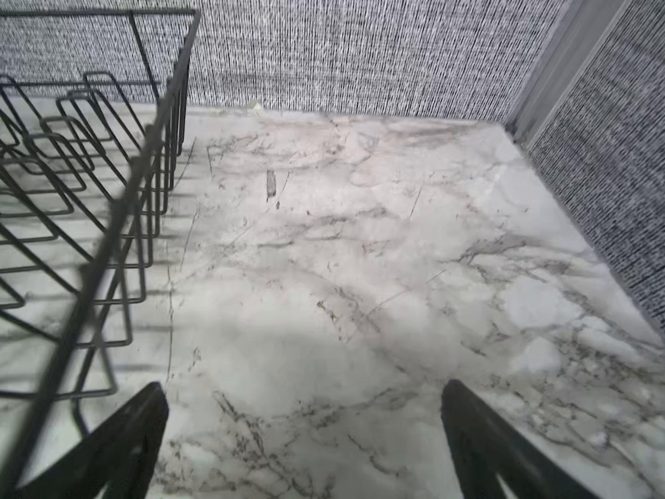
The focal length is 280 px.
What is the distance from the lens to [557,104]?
392 mm

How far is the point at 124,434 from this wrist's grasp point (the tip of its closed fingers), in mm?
50

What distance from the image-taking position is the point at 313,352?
0.18 m

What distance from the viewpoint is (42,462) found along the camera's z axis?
131 millimetres

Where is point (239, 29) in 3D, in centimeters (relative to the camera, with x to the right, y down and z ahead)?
(-12.3, -27.0, 34.4)

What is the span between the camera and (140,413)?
0.249 ft

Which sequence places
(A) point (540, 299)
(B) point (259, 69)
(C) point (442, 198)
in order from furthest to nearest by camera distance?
(B) point (259, 69)
(C) point (442, 198)
(A) point (540, 299)

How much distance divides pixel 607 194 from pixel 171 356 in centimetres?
44.5

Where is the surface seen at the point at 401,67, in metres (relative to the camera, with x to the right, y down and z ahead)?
(0.092, -0.233, 0.385)

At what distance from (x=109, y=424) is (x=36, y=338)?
0.545 feet

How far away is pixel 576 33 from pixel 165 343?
1.705 feet

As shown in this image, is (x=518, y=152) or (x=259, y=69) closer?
(x=518, y=152)

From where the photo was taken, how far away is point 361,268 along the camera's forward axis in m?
0.23

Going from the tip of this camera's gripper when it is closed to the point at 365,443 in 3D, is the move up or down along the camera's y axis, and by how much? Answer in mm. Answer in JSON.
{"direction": "down", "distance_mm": 52}

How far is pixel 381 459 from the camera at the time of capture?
0.512 feet

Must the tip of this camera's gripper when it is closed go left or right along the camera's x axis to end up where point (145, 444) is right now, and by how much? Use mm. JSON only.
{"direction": "left", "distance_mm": 44}

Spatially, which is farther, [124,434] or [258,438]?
[258,438]

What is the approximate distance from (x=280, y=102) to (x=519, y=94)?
338 mm

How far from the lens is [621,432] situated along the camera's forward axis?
18.2 centimetres

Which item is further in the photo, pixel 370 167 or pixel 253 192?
pixel 370 167

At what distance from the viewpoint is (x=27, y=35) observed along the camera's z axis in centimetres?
32.8

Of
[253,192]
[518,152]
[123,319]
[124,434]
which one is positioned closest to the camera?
[124,434]

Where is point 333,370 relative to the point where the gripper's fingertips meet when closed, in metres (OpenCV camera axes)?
(0.012, 0.024, 0.084)

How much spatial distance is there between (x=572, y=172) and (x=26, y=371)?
550mm

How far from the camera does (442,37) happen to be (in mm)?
364

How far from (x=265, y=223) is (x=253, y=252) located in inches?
1.26

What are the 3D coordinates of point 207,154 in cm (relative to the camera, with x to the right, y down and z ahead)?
(-14.2, -10.0, 29.7)
